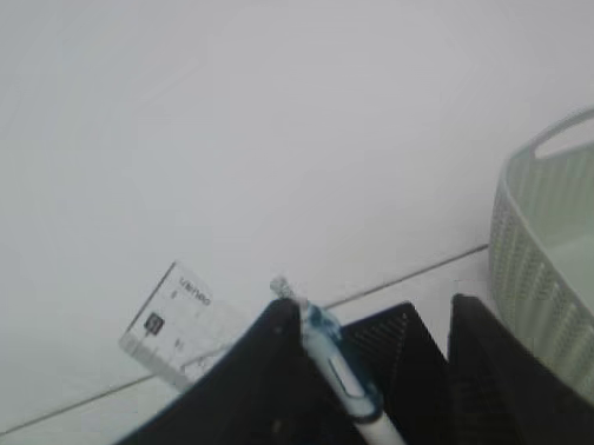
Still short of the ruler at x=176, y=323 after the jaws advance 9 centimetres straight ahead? no
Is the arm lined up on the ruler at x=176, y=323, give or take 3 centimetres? no
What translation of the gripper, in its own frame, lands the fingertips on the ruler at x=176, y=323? left by 5.8 centimetres; down by 2.6 centimetres; forward by 4.4 centimetres
